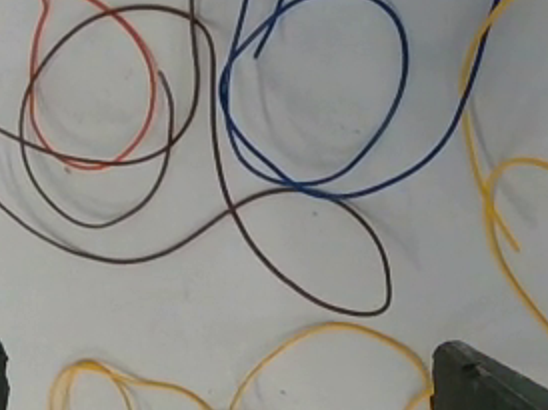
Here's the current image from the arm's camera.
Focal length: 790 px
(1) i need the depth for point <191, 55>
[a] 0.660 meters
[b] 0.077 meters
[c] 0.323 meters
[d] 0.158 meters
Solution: [c] 0.323 meters
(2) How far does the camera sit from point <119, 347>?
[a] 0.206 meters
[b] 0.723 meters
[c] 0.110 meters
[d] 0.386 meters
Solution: [d] 0.386 meters
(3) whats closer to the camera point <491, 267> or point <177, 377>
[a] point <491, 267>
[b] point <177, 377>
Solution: [a] point <491, 267>
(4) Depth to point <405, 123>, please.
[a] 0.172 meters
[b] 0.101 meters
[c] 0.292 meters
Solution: [c] 0.292 meters
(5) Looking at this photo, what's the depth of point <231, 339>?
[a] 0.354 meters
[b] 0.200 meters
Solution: [a] 0.354 meters
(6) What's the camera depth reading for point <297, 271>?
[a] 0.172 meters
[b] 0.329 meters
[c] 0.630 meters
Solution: [b] 0.329 meters
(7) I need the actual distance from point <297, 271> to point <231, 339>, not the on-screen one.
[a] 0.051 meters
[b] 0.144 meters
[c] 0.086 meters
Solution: [a] 0.051 meters
